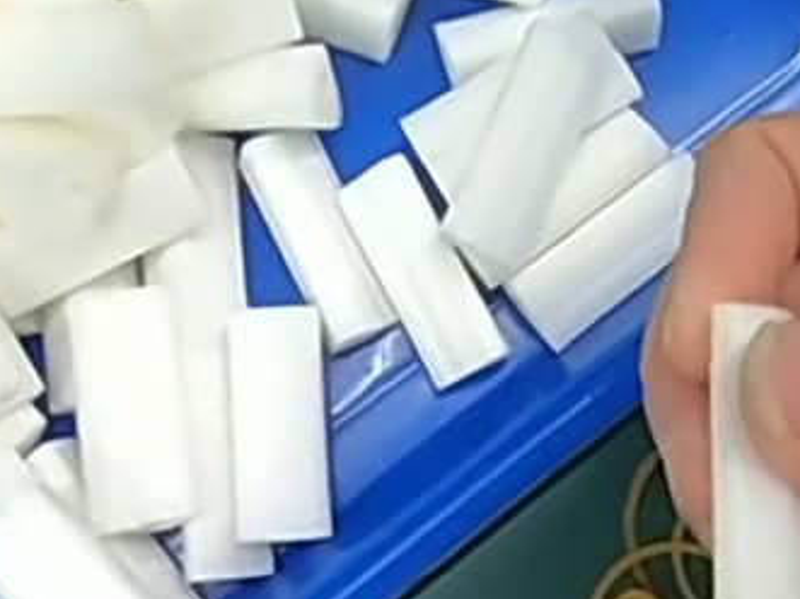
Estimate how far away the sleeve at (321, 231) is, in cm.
29.8
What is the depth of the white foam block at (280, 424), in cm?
28.5
